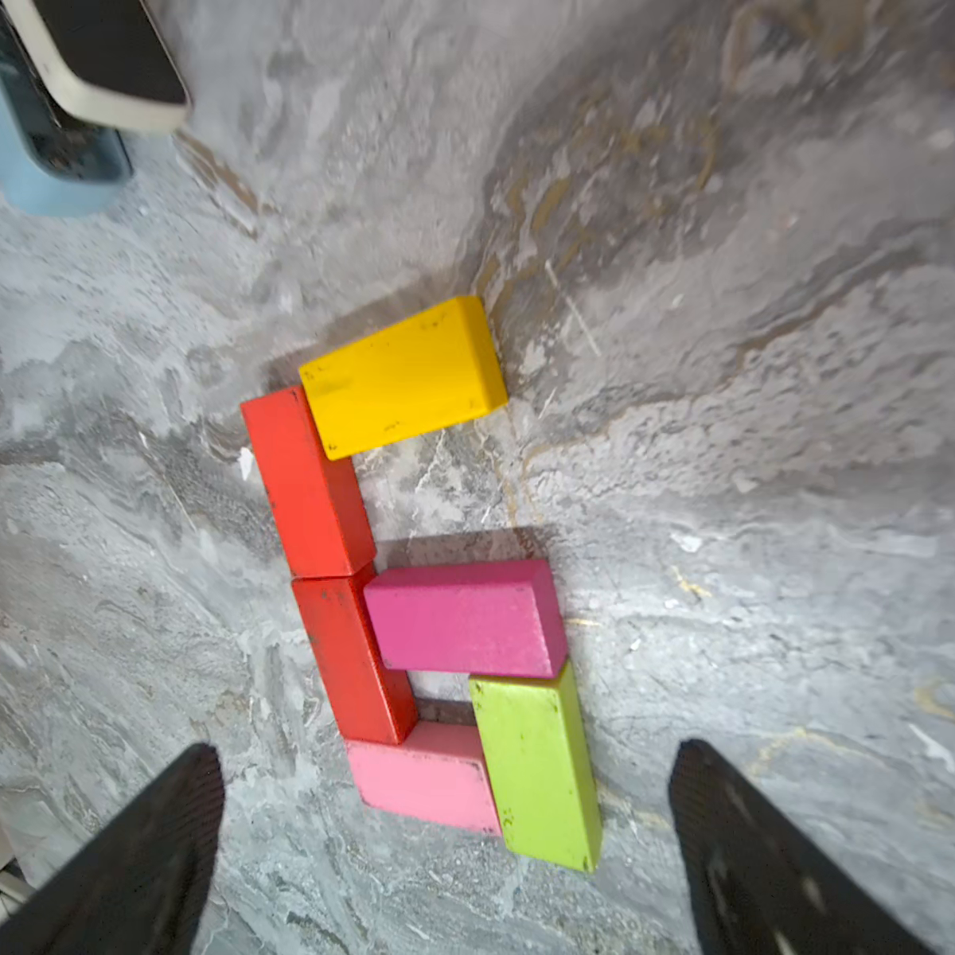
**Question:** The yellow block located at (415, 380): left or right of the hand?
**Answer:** I'm going with left.

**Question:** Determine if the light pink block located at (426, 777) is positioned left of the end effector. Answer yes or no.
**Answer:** Yes

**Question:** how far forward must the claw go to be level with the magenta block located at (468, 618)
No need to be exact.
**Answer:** Close to 6 cm.

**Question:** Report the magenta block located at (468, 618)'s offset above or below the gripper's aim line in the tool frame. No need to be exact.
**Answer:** For the arm to point straight at the magenta block located at (468, 618), its up/down shift in the gripper's frame is 2 cm down.

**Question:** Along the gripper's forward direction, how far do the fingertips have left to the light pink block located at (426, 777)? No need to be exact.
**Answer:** Still 6 cm.

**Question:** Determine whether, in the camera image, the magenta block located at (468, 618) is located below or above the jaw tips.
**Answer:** The magenta block located at (468, 618) appears above the jaw tips in the camera image.

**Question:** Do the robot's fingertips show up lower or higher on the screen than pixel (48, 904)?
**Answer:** The robot's fingertips are higher in the photo.

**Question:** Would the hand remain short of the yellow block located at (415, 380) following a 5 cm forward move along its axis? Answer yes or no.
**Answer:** Yes

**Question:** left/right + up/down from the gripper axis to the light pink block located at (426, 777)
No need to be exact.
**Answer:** The gripper should go 1 cm left and 9 cm down.

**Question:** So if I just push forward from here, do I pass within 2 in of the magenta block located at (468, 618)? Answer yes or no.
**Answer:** Yes

